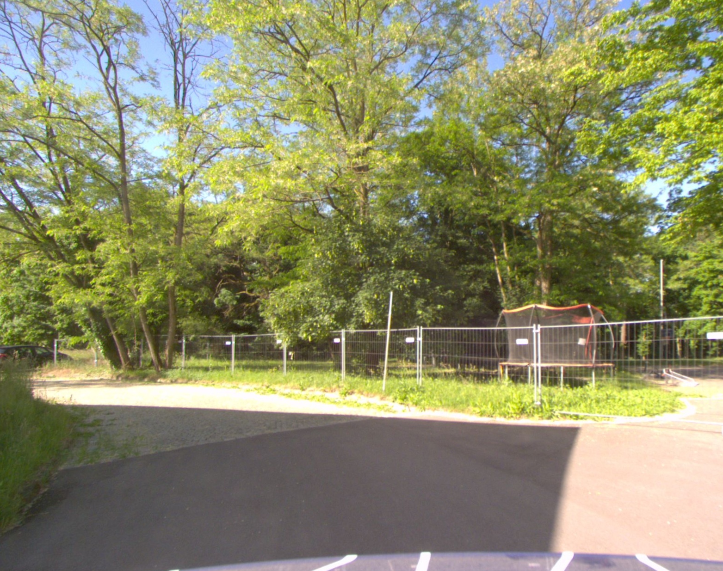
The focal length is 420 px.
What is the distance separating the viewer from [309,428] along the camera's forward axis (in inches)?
321

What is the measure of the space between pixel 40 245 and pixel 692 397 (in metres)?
27.8

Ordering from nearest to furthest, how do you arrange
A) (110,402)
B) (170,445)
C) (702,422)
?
(170,445)
(702,422)
(110,402)

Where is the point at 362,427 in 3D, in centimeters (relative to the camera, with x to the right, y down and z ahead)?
(8, 282, 819)

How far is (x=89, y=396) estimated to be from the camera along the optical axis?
15.3m

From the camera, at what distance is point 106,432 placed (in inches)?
348

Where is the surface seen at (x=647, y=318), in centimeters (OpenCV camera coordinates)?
(4561, 496, 6035)

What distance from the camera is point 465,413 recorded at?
896cm

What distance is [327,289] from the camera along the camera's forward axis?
15653 millimetres

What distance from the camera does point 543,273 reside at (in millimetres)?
20584

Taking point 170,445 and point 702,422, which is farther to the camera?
point 702,422

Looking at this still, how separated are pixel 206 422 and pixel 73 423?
9.39ft

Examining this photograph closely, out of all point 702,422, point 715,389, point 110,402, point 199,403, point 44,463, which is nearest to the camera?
point 44,463

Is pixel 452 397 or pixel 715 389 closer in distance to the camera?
pixel 452 397

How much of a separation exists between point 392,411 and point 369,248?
5.53 m

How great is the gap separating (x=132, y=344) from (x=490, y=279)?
21037mm

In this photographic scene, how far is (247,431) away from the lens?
27.0 feet

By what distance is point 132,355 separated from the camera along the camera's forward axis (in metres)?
24.2

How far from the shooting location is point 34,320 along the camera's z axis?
4801cm

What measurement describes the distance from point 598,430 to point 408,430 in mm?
3732

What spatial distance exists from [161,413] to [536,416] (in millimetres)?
8951

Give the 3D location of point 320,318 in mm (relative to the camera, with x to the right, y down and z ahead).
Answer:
(-1240, 1169, 14545)

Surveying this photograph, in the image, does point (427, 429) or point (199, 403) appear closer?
point (427, 429)
